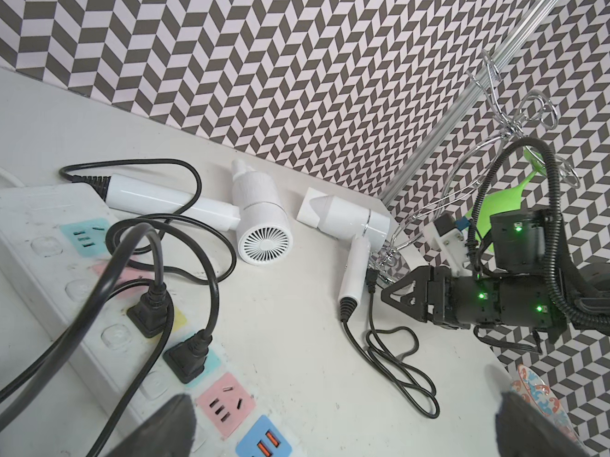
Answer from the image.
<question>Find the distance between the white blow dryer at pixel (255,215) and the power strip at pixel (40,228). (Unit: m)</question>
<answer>0.195 metres</answer>
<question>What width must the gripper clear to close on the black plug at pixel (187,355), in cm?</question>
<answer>3.5 centimetres</answer>
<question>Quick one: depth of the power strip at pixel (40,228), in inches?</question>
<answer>9.5 inches</answer>
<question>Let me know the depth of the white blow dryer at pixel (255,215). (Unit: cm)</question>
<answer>38.0 centimetres</answer>
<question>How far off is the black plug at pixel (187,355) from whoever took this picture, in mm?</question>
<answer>229 millimetres</answer>
